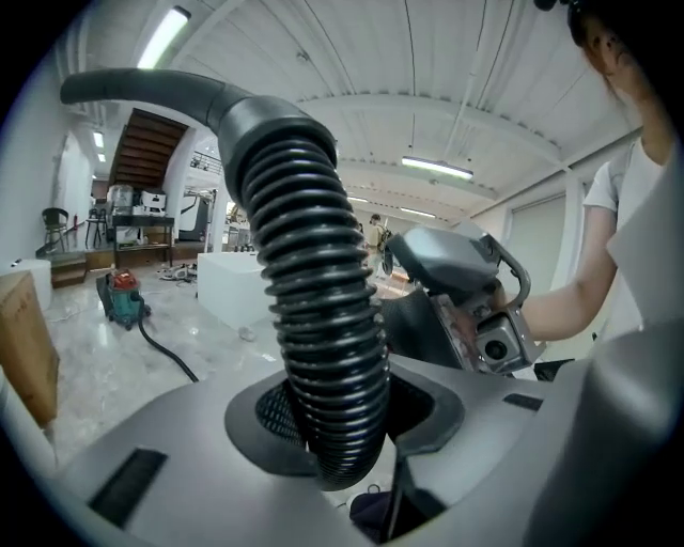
Looking at this photo, what's the depth of pixel (433, 213)? Reply in plain English. Approximately 5.05 m.
Check whether the distance from the camera to pixel (391, 182) exceeds 2.7 m. True or false? true
Looking at this photo, is pixel (436, 199) or pixel (195, 233) farther from where the picture was taken? Reply in plain English. Farther: pixel (436, 199)
Which would the camera see as farther away: pixel (189, 269) or pixel (418, 201)? Reply in plain English. Pixel (418, 201) is the farther one.
i need the depth for pixel (407, 144)
Reply in plain English. Approximately 2.24 m.
How far from pixel (407, 144) is pixel (418, 201)? Reply in plain English. Approximately 3.03 m.
